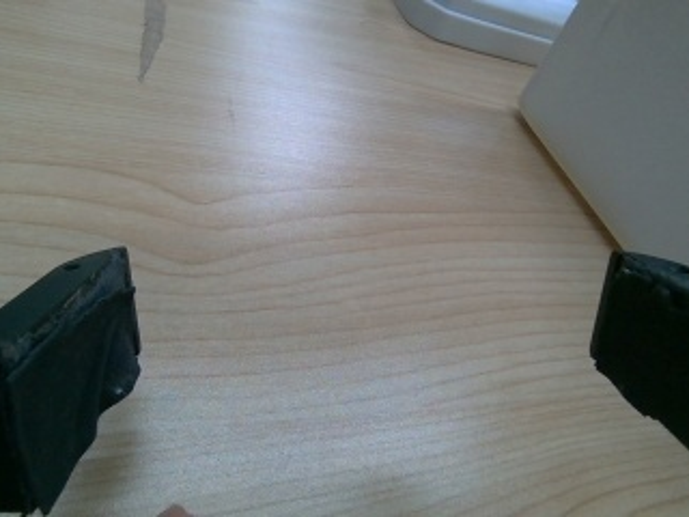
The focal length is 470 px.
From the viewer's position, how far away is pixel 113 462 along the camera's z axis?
0.09 m

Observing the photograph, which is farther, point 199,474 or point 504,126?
point 504,126

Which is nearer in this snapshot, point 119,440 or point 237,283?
point 119,440

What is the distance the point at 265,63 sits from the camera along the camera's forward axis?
0.702ft

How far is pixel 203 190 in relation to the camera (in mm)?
150

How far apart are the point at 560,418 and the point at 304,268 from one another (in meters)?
0.09

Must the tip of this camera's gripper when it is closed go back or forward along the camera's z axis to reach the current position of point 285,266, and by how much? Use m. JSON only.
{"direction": "forward", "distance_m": 0.030}

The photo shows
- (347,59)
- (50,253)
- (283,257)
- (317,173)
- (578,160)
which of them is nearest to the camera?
(50,253)

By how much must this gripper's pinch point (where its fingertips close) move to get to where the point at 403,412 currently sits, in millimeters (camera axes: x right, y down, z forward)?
(12, 38, 12)

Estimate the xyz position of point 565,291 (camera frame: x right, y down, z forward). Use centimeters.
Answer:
(8.2, 1.3, 18.0)

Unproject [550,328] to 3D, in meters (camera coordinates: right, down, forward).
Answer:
(0.070, 0.024, 0.164)

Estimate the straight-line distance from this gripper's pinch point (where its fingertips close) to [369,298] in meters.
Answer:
0.04

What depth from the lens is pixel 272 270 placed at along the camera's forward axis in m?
0.14

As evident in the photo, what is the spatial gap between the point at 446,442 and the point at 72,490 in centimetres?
8.7

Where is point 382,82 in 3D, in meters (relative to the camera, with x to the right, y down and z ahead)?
(0.019, -0.089, 0.239)

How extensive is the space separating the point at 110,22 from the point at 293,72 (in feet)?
0.27

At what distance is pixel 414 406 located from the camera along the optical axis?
12.6 centimetres

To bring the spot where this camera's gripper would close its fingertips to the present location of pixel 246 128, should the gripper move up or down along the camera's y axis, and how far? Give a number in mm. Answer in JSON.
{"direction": "up", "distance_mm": 52}

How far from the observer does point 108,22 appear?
0.19 m

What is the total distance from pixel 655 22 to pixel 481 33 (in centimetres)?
12.6

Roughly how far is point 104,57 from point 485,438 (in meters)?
0.19

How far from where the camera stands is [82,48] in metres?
0.18

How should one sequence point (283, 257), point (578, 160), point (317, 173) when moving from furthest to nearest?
point (578, 160)
point (317, 173)
point (283, 257)

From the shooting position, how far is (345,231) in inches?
6.31

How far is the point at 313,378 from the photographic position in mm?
121

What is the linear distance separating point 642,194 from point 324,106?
137 millimetres

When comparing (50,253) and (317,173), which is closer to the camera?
(50,253)
